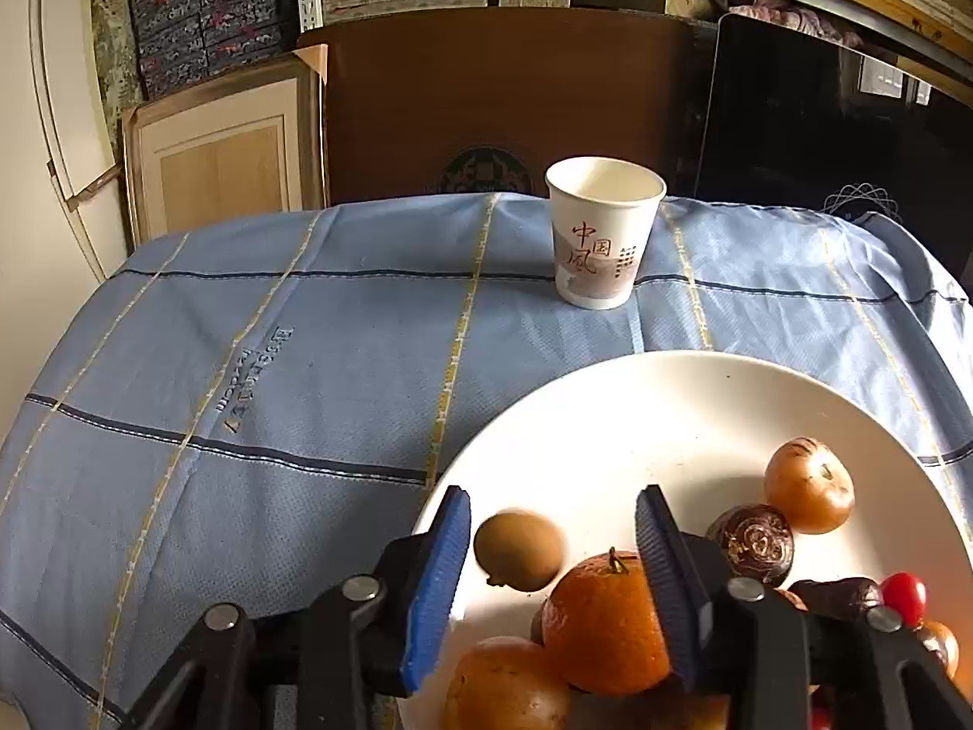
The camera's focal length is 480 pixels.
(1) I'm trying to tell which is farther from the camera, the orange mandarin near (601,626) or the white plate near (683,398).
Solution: The white plate.
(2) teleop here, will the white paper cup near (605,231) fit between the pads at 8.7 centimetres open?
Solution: yep
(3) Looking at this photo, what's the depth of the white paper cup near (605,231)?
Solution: It's about 26.6 centimetres away.
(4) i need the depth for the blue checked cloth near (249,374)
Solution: 25.7 centimetres or so.
